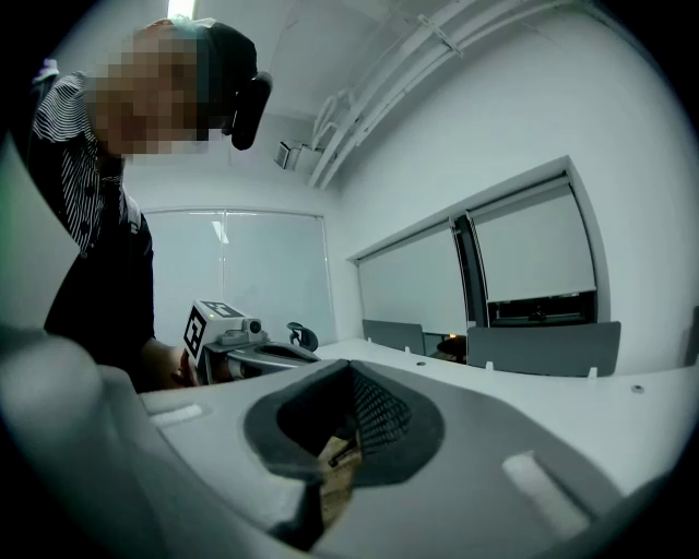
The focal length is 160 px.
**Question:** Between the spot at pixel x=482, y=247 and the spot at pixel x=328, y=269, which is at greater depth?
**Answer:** The spot at pixel x=328, y=269

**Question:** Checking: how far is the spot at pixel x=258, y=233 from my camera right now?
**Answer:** 1.60 meters

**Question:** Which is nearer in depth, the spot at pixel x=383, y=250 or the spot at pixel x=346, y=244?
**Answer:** The spot at pixel x=383, y=250

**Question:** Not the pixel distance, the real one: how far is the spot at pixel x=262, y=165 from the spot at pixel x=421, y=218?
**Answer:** 1.99 meters

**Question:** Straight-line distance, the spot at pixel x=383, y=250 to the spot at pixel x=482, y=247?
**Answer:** 0.96 meters

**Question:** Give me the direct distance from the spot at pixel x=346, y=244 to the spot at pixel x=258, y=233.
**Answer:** 1.08 meters

